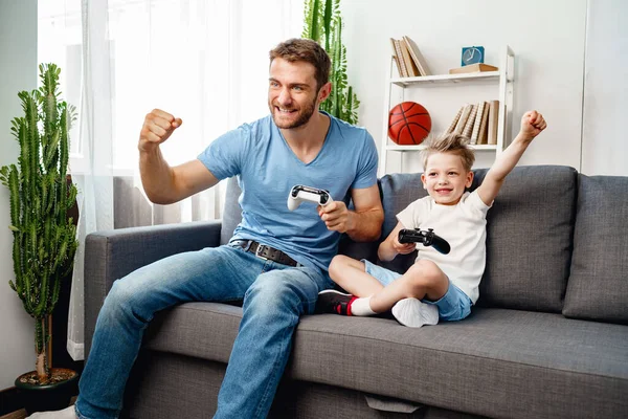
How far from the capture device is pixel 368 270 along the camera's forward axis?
1702 millimetres

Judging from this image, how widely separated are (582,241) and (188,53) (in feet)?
5.92

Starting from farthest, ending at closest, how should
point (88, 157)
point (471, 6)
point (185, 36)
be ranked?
point (471, 6) → point (185, 36) → point (88, 157)

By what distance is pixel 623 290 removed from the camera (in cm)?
153

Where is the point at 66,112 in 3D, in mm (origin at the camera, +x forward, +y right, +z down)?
(1814, -807, -316)

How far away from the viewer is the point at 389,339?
1.28 meters

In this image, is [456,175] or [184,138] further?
[184,138]

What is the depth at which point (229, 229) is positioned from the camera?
7.00 ft

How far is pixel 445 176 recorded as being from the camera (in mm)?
1736

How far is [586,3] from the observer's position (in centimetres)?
333

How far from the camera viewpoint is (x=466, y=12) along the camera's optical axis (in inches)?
144

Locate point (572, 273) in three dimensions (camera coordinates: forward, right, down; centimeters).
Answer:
(164, 76, 19)

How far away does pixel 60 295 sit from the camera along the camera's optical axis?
2.15 metres

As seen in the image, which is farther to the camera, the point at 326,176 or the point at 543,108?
the point at 543,108

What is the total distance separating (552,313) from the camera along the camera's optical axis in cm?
165

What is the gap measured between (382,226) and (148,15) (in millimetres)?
1335

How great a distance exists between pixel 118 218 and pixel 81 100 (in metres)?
0.53

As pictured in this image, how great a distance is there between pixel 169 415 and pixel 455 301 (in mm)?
880

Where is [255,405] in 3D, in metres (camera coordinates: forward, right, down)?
(1.28, -0.13, 0.45)

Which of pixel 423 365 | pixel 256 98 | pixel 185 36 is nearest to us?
pixel 423 365

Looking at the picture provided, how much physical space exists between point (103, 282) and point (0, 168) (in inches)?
21.5

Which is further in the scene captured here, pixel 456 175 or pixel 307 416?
pixel 456 175

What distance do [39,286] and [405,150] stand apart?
7.85ft
